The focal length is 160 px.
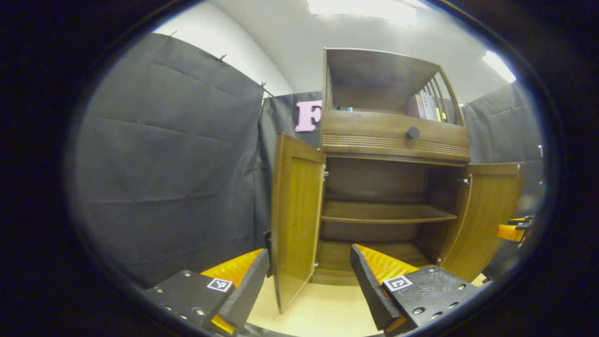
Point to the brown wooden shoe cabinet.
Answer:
(394,138)

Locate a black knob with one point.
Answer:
(413, 133)

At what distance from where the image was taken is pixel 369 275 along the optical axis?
0.079 meters

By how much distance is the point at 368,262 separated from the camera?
98 mm

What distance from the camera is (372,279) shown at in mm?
74

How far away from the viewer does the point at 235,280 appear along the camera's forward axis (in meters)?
0.077

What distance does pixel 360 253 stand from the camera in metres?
0.116

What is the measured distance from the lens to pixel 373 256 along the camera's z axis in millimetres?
105

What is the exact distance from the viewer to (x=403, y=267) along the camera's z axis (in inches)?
3.00
